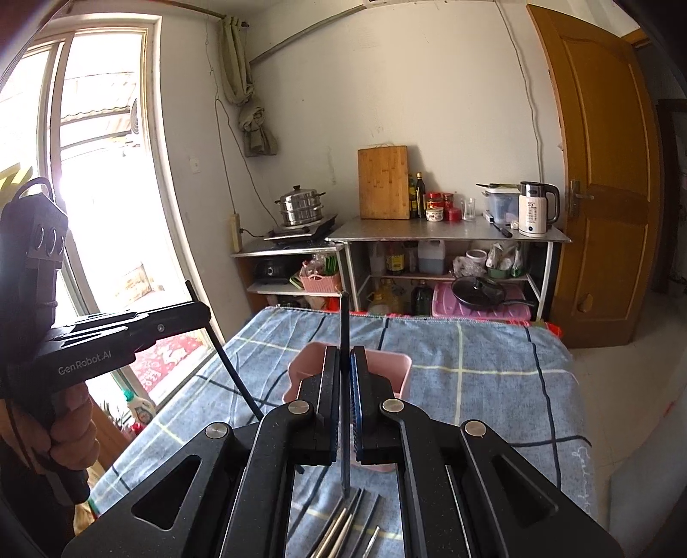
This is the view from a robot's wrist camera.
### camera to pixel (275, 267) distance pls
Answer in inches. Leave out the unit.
63.3

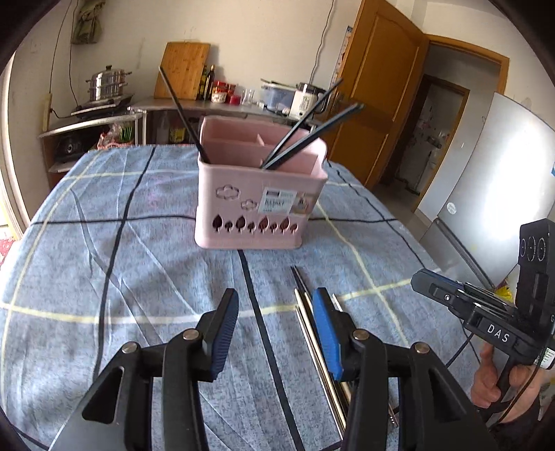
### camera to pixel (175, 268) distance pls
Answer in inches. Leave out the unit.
8.5

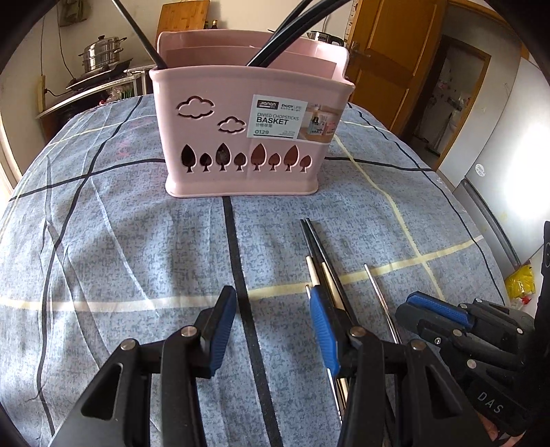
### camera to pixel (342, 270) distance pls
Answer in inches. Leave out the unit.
5.8

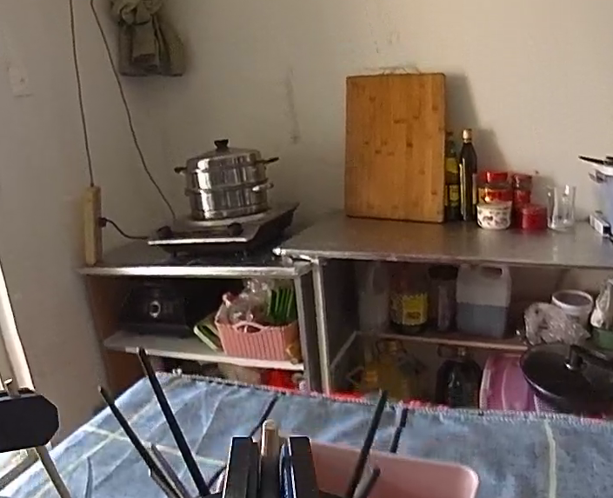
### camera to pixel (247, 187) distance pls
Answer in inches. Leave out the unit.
58.4

